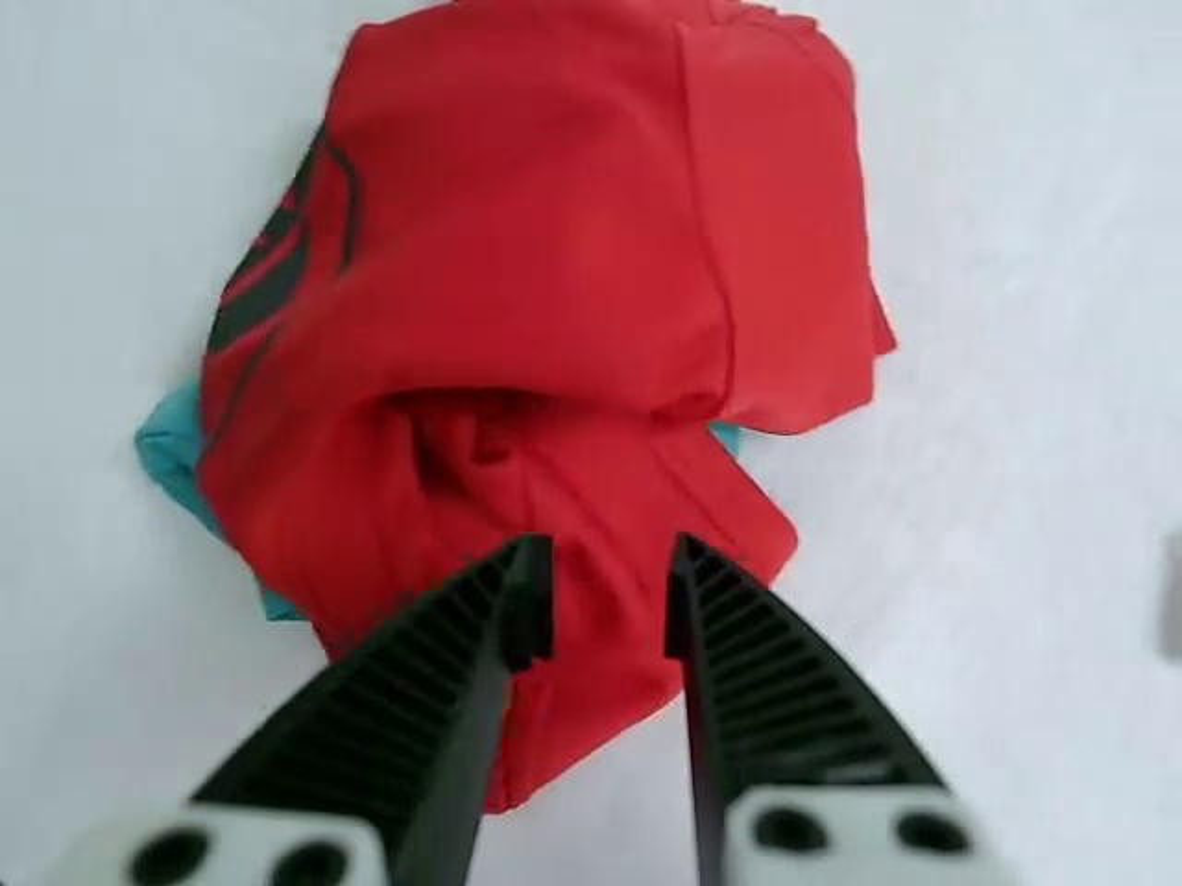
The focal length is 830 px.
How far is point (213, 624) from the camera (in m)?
0.263
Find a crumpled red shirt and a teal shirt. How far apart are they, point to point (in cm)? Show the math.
Crumpled red shirt: pixel (554, 312), depth ≈ 17.1 cm
Teal shirt: pixel (165, 443), depth ≈ 23.8 cm
Gap across the image ≈ 11.7 cm
Depth gap = 23.8 - 17.1 = 6.7 cm
Straight-line distance = sqrt(gap across the image^2 + depth gap^2) = sqrt(11.7^2 + 6.7^2) = 13.5 cm
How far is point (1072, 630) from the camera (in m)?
0.223
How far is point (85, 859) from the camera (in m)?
0.068
